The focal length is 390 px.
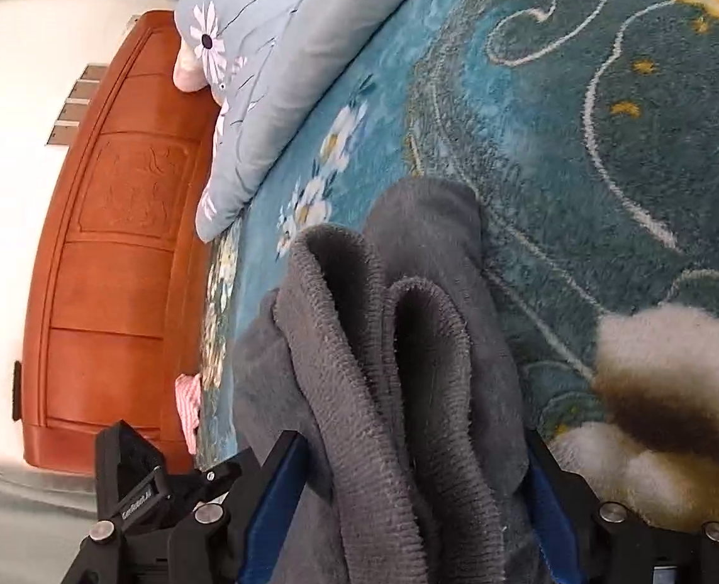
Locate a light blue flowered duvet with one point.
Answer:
(282, 64)

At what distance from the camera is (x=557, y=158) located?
0.110 m

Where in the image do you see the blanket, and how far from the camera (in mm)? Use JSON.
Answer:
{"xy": [692, 188], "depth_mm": 67}

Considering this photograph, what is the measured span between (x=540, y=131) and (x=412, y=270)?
0.228ft

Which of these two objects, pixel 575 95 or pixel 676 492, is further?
pixel 575 95

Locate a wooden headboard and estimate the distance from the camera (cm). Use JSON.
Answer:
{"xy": [112, 282], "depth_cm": 96.5}

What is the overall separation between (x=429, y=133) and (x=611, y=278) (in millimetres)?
133

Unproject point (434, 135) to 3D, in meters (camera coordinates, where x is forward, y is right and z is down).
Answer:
(0.183, 0.036, -0.080)

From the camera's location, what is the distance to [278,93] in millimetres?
406

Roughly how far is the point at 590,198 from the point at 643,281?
32mm

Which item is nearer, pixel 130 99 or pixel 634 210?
pixel 634 210

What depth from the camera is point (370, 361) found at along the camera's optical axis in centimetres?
9.5

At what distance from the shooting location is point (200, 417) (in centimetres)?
93.3

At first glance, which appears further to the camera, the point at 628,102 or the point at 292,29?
the point at 292,29

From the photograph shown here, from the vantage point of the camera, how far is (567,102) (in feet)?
0.356

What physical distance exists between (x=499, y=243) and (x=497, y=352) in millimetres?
46

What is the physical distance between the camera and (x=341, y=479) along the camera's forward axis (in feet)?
0.286

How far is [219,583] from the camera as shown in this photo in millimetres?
54

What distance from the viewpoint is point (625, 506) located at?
0.194ft

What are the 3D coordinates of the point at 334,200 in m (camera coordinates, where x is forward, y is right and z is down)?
(0.302, -0.021, -0.073)
